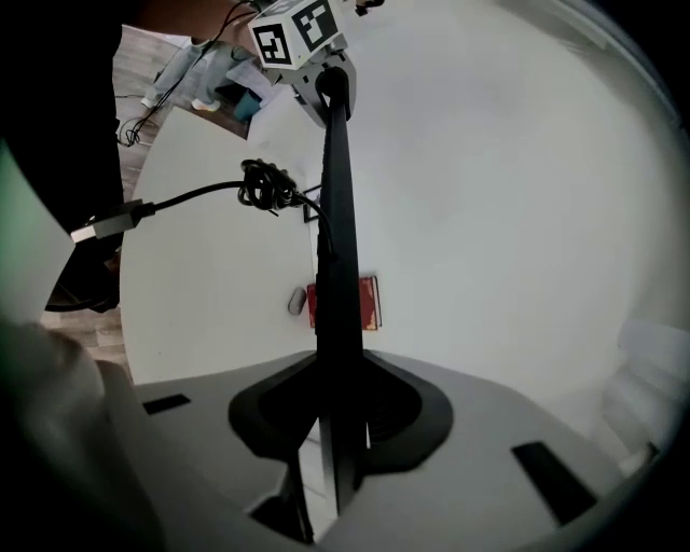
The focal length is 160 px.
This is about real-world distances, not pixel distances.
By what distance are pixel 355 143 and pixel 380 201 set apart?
0.317m

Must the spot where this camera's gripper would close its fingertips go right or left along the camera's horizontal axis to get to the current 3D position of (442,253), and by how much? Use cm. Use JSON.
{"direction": "right", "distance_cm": 30.6}

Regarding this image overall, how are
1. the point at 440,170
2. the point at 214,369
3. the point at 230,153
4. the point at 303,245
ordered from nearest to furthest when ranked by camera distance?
the point at 214,369, the point at 230,153, the point at 440,170, the point at 303,245

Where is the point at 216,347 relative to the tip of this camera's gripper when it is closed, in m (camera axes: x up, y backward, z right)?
(-0.124, -0.200, -0.298)

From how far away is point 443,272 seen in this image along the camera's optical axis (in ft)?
1.481

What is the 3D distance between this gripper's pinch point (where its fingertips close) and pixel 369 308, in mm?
416

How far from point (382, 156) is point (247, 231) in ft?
1.814

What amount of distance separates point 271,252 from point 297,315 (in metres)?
0.233

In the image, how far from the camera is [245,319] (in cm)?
39.1

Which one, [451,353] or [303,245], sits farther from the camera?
[303,245]

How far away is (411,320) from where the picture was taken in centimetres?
49.2

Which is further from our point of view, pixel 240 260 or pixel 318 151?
pixel 318 151

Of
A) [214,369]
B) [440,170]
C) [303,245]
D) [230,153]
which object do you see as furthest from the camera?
[303,245]

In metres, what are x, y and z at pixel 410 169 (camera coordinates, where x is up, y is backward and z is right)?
(0.366, -0.499, 0.231)

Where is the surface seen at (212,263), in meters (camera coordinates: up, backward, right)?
(0.023, -0.334, -0.322)

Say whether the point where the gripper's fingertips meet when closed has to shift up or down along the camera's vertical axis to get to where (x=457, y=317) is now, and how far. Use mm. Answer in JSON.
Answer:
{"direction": "down", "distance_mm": 81}

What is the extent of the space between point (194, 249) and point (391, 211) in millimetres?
582

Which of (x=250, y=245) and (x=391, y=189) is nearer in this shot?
(x=250, y=245)

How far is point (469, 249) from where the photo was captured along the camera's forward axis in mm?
415

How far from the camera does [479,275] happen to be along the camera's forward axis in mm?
401

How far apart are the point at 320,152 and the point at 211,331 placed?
2.759ft

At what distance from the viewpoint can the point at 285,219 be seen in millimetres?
578

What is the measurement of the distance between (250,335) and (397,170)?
716mm

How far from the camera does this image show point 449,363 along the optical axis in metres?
0.425

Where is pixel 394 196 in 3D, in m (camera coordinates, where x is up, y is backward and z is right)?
(0.267, -0.527, 0.172)

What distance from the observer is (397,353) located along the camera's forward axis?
19.88 inches

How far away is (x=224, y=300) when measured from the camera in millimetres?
351
